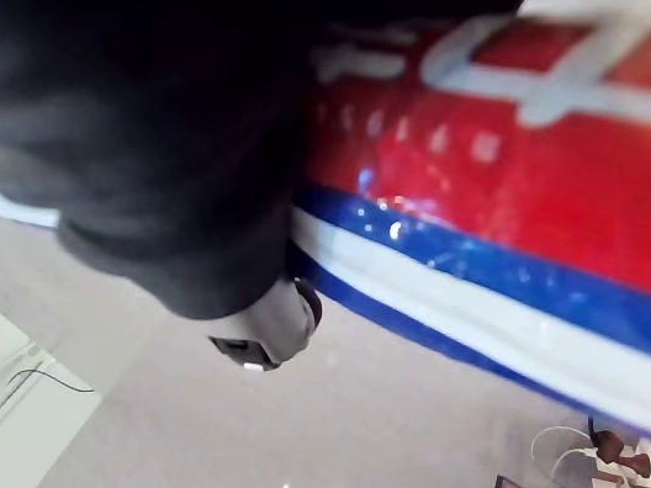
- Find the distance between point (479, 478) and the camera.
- approx. 97.5 cm
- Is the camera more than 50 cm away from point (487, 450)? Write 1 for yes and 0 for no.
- 1
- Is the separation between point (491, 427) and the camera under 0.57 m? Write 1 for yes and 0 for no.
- 0
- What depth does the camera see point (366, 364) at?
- approx. 81.0 cm
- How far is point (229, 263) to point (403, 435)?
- approx. 102.4 cm
